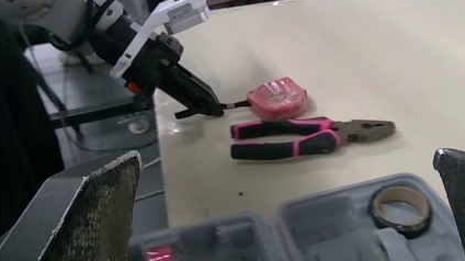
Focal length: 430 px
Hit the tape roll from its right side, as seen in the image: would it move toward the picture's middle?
Yes
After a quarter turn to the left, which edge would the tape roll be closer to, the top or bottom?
Top
